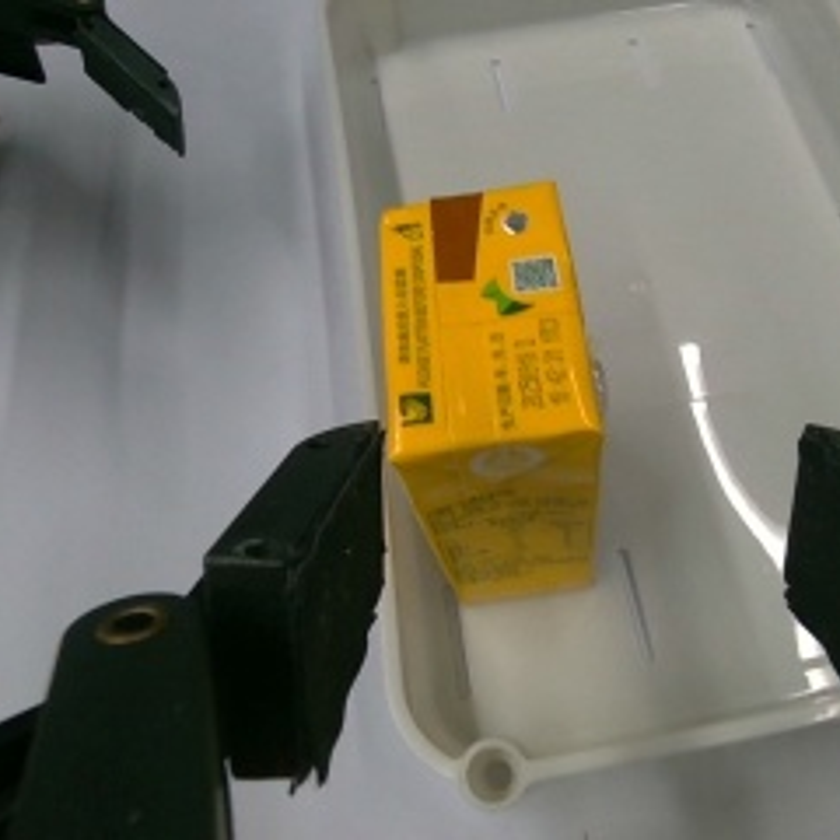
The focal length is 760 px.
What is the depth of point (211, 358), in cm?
28.3
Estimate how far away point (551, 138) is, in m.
0.33
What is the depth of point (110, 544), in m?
0.25
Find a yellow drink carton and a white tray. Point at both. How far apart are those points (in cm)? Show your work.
Yellow drink carton: at (491, 393), depth: about 14.7 cm
White tray: at (796, 299), depth: about 28.7 cm
Offset in the image plane: about 11.8 cm
Depth offset = 28.7 - 14.7 = 14.0 cm
Straight-line distance = sqrt(offset in the image plane^2 + depth offset^2) = sqrt(11.8^2 + 14.0^2) = 18.3 cm
